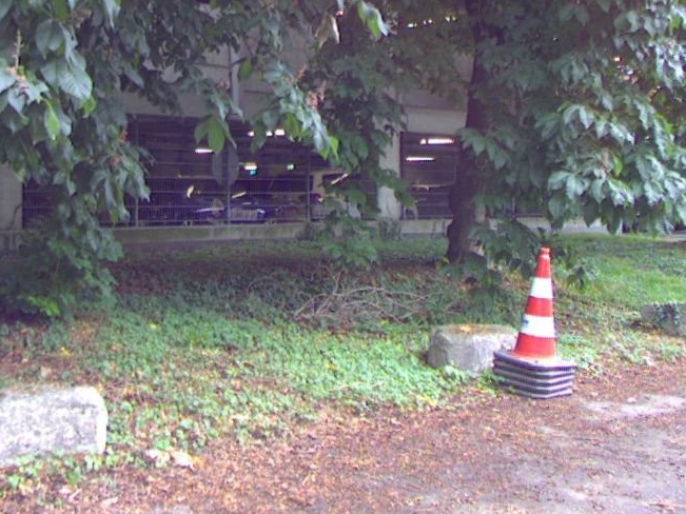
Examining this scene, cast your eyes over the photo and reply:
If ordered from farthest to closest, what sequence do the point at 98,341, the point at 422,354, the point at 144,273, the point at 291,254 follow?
the point at 291,254 > the point at 144,273 > the point at 422,354 > the point at 98,341

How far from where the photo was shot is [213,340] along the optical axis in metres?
7.74

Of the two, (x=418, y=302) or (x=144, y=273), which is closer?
(x=418, y=302)

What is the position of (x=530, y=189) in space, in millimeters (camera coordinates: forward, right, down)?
(10148, 1670, -618)

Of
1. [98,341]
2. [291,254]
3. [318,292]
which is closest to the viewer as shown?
[98,341]

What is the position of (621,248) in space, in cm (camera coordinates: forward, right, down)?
(1851, 444, -18)

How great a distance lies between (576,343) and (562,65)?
2209 millimetres

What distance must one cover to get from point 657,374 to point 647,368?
0.21 m

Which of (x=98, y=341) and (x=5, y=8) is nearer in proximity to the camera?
(x=5, y=8)

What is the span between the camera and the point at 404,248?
52.1ft

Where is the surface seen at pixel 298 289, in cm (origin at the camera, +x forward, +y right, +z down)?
(963, -42, 28)

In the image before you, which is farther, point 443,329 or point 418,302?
point 418,302

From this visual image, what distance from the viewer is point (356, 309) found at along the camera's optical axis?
9684 millimetres

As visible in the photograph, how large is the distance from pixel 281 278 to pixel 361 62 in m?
2.87

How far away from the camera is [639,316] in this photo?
10930 millimetres

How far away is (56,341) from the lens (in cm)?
693

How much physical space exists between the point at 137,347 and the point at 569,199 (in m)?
3.62

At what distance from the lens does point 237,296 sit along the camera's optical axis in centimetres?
1033

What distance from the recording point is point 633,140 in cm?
914

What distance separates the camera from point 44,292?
7.66 m

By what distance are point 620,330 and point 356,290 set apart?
93.3 inches

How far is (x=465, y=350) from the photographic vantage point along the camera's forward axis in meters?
7.67

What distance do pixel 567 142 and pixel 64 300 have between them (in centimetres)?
469
